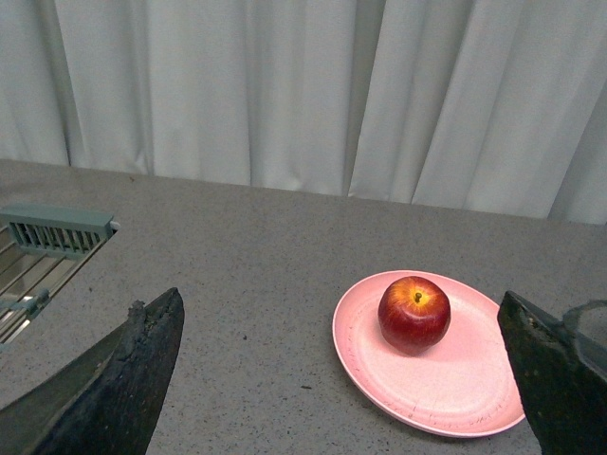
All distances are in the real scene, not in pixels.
(1) Let me check the distance from point (32,163) to point (541,53). No need to be exact.
Solution: approximately 99 cm
(2) Find the real distance, not the image one, between point (605,329) and point (571,195). No need to be exact.
Solution: approximately 33 cm
(3) Tell me the distance from the viewpoint to point (571,195). No need to be exact.
Solution: approximately 72 cm
(4) Depth of point (223,353) from the viewer? No need to be exact.
Solution: approximately 43 cm
